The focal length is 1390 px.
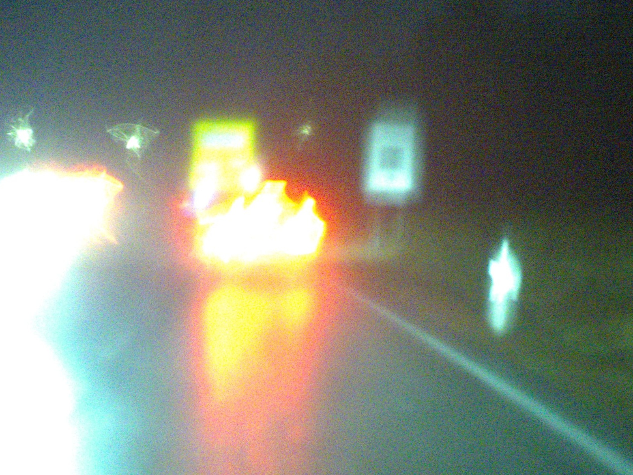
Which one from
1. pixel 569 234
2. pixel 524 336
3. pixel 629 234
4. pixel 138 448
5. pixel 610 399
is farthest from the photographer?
pixel 569 234

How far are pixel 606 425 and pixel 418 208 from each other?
26.4 meters

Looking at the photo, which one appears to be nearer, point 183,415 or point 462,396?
point 183,415

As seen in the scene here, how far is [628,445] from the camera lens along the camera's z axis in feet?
28.9

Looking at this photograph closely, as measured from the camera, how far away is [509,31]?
35.8 metres

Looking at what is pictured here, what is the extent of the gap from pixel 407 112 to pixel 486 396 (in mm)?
24864

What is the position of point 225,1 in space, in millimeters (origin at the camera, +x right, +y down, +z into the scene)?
(-5228, -13446, 79647)

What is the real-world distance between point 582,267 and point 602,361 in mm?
12867

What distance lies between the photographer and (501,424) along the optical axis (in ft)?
31.7

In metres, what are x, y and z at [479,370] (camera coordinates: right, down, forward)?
(1.53, 1.25, 13.10)

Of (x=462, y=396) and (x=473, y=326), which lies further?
(x=473, y=326)

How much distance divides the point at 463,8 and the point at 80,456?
2845 cm

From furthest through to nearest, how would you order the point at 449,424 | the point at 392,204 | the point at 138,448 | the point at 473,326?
1. the point at 392,204
2. the point at 473,326
3. the point at 449,424
4. the point at 138,448

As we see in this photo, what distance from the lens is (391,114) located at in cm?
3599

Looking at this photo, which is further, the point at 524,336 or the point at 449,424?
the point at 524,336

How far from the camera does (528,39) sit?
35896 mm

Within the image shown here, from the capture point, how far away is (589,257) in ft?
89.6

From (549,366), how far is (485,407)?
296 cm

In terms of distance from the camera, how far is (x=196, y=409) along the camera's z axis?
1050cm

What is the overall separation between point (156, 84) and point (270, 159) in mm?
11365

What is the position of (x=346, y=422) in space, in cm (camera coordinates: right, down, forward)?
(21, 130, 981)

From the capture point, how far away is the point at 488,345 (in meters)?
15.3

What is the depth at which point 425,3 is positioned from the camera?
3540 cm
